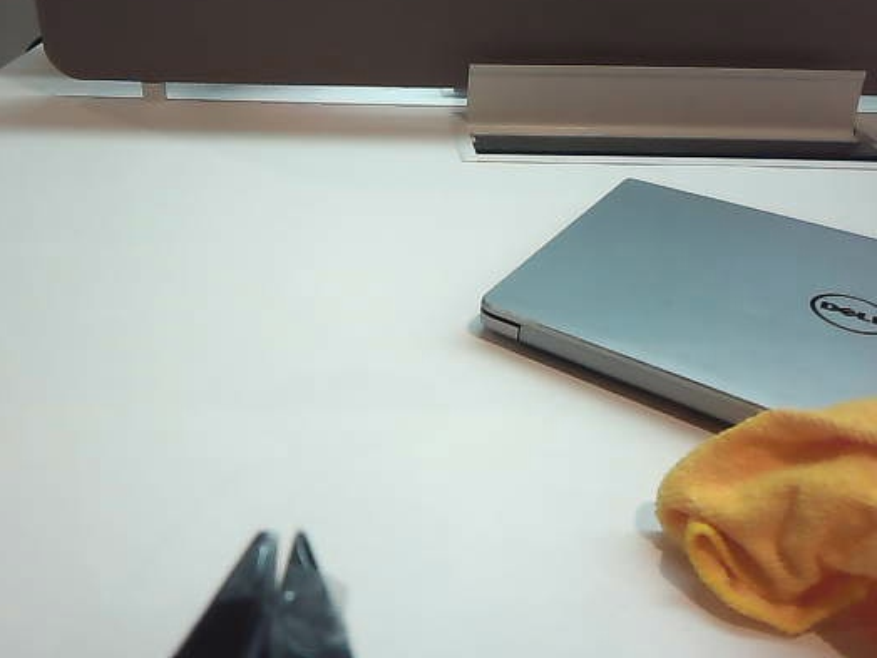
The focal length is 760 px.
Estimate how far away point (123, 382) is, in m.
0.378
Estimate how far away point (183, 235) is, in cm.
52.0
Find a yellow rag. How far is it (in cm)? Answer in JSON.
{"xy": [770, 506], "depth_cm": 26.3}
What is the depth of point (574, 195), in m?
0.589
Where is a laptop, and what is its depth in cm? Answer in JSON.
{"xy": [733, 310], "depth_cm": 40.3}
